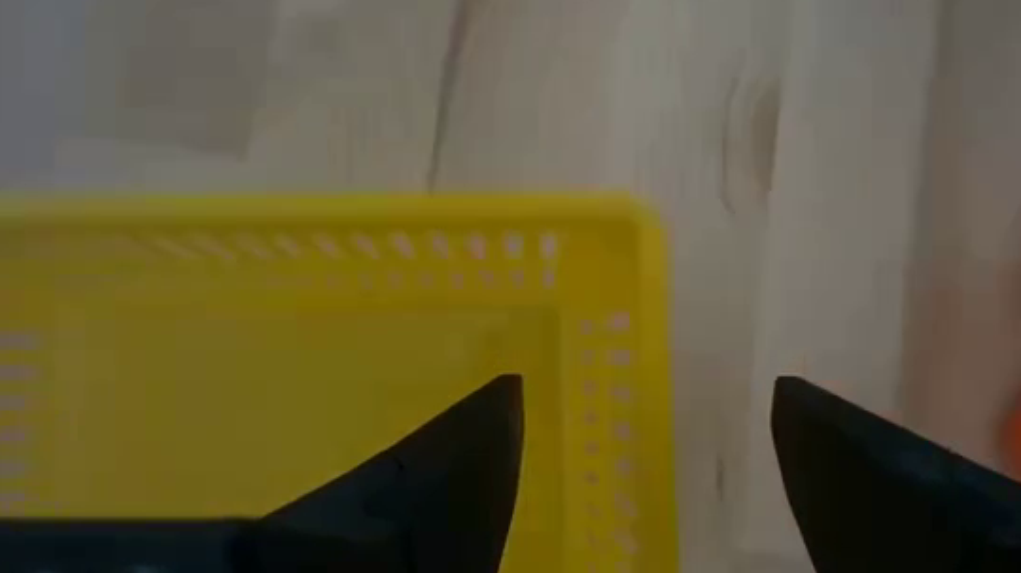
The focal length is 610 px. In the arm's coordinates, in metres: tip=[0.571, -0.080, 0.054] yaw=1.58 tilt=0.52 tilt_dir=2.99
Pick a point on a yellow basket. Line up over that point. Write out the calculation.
Yellow basket: pixel (278, 352)
Spot straight below the gripper: (626, 406)
Error right in the picture ≈ -0.088 m
Error up in the picture ≈ 0.014 m
Picture right, in the arm's axes = (cos(yaw), sin(yaw)) = (cos(1.58), sin(1.58)) = (-0.009, 1.000)
Picture up, in the arm's axes = (-sin(yaw), cos(yaw)) = (-1.000, -0.009)
Move = error right * picture right + error up * picture up = -0.088 * (-0.009, 1.000) + 0.014 * (-1.000, -0.009) = (-0.013, -0.088) m
New position = tip + move = (0.571, -0.080) + (-0.013, -0.088) = (0.558, -0.168) m
Distance to move = sqrt((-0.013)^2 + (-0.088)^2) = 0.089 m
Lined up before the move (within 0.02 m)? 0.089 >= 0.02, so no
